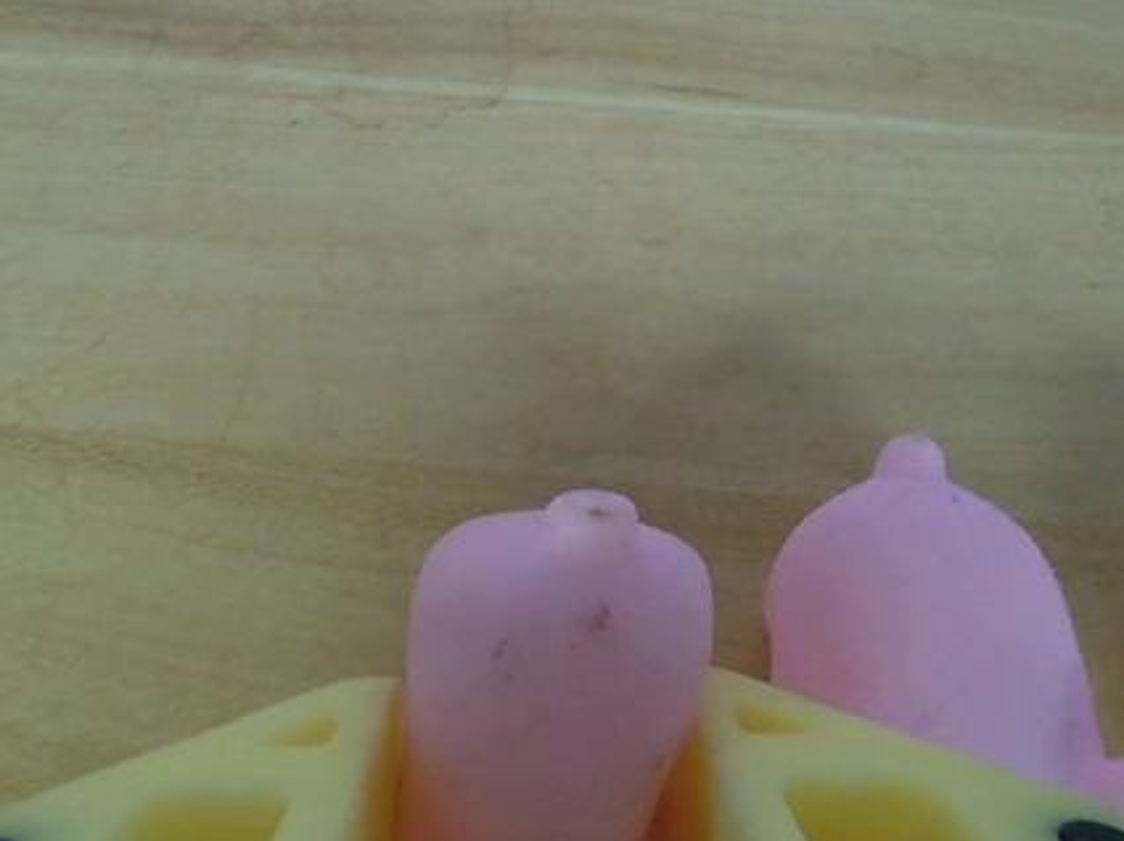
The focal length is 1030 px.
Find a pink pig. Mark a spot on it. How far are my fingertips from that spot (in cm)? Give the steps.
Where the fingertips would meet: at (534, 720), depth ≈ 9.3 cm
Pink pig: at (548, 593), depth ≈ 7.8 cm
Ahead = object depth − fingertip depth = 7.8 − 9.3 = -1.5 cm
Right of the fingertips ≈ 0.1 cm
Down from the fingertips ≈ -1.6 cm
Straight-line distance = √(ahead² + right² + down²) = √((-1.5)² + 0.1² + (-1.6)²) = 2.2 cm
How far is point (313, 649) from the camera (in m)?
0.117
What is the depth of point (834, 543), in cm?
10.5
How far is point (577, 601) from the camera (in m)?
0.077
